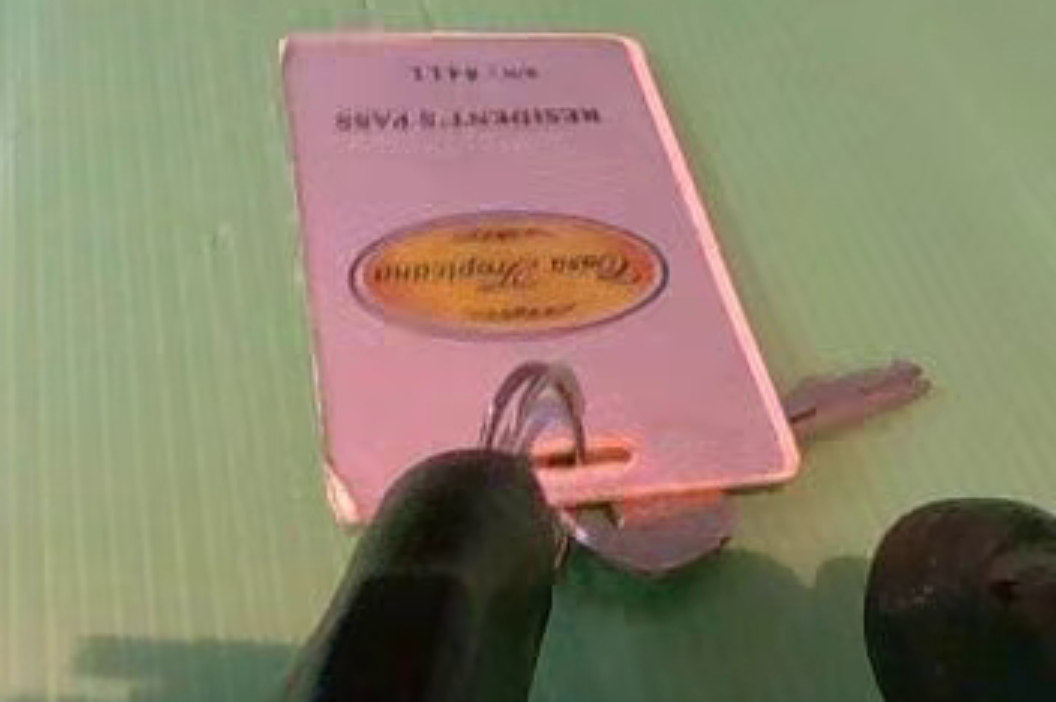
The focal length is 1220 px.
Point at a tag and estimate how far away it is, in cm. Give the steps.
Location: (499, 205)
Edge pixels: (308, 284), (714, 243)
Apparent size = sqrt((714 - 308)^2 + (284 - 243)^2) = 408 px
Physical size ≈ 5.1 cm
Distance from the camera = focal length * physical size / apparent size = 1220 * 5.1 / 408 = 15.2 cm
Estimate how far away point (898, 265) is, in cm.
16.2
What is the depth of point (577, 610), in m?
0.127
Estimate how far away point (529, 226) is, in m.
0.151
